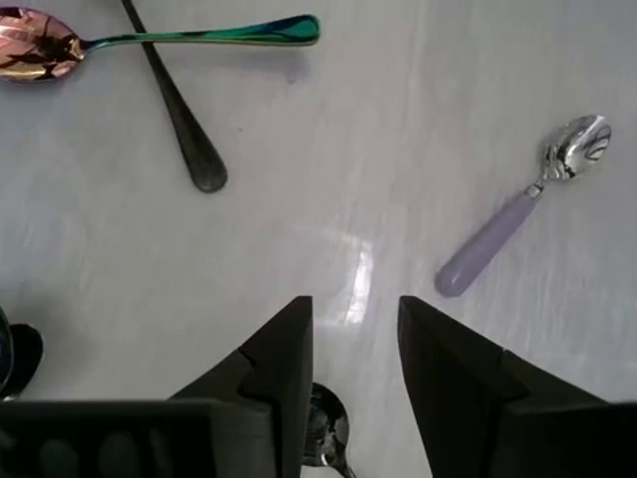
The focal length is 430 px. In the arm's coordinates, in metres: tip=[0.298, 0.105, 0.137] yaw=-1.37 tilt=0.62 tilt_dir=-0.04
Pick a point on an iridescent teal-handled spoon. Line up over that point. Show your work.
Iridescent teal-handled spoon: at (11, 41)
Where the gripper would land: (295, 336)
Offset right in the picture ~ -0.150 m
Offset up in the picture ~ 0.143 m
Picture right, in the arm's axes = (cos(yaw), sin(yaw)) = (cos(-1.37), sin(-1.37)) = (0.199, -0.980)
Picture up, in the arm's axes = (-sin(yaw), cos(yaw)) = (0.980, 0.199)
Move = offset right * picture right + offset up * picture up = -0.150 * (0.199, -0.980) + 0.143 * (0.980, 0.199) = (0.110, 0.175) m
New position = tip + move = (0.298, 0.105) + (0.110, 0.175) = (0.408, 0.280) m
Length of the move = sqrt(0.110**2 + 0.175**2) = 0.207 m
Lined up already (within 0.02 m)? 0.207 >= 0.02, so no
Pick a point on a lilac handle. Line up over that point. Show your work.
Lilac handle: at (465, 266)
Where the gripper would land: (295, 336)
Offset right in the picture ~ 0.103 m
Offset up in the picture ~ 0.042 m
Picture right, in the arm's axes = (cos(yaw), sin(yaw)) = (cos(-1.37), sin(-1.37)) = (0.199, -0.980)
Picture up, in the arm's axes = (-sin(yaw), cos(yaw)) = (0.980, 0.199)
Move = offset right * picture right + offset up * picture up = 0.103 * (0.199, -0.980) + 0.042 * (0.980, 0.199) = (0.062, -0.093) m
New position = tip + move = (0.298, 0.105) + (0.062, -0.093) = (0.360, 0.012) m
Length of the move = sqrt(0.062**2 + (-0.093)**2) = 0.112 m
Lined up already (within 0.02 m)? 0.112 >= 0.02, so no
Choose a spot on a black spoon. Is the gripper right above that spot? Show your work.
Black spoon: at (209, 173)
Where the gripper would land: (295, 336)
Offset right in the picture ~ -0.050 m
Offset up in the picture ~ 0.089 m
Picture right, in the arm's axes = (cos(yaw), sin(yaw)) = (cos(-1.37), sin(-1.37)) = (0.199, -0.980)
Picture up, in the arm's axes = (-sin(yaw), cos(yaw)) = (0.980, 0.199)
Move = offset right * picture right + offset up * picture up = -0.050 * (0.199, -0.980) + 0.089 * (0.980, 0.199) = (0.077, 0.067) m
New position = tip + move = (0.298, 0.105) + (0.077, 0.067) = (0.375, 0.172) m
Length of the move = sqrt(0.077**2 + 0.067**2) = 0.102 m
Lined up (within 0.02 m)? 0.102 >= 0.02, so no
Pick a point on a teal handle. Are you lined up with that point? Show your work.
Teal handle: at (288, 32)
Where the gripper would land: (295, 336)
Offset right in the picture ~ -0.009 m
Offset up in the picture ~ 0.172 m
Picture right, in the arm's axes = (cos(yaw), sin(yaw)) = (cos(-1.37), sin(-1.37)) = (0.199, -0.980)
Picture up, in the arm's axes = (-sin(yaw), cos(yaw)) = (0.980, 0.199)
Move = offset right * picture right + offset up * picture up = -0.009 * (0.199, -0.980) + 0.172 * (0.980, 0.199) = (0.167, 0.043) m
New position = tip + move = (0.298, 0.105) + (0.167, 0.043) = (0.465, 0.148) m
Length of the move = sqrt(0.167**2 + 0.043**2) = 0.172 m
Lined up (within 0.02 m)? 0.172 >= 0.02, so no
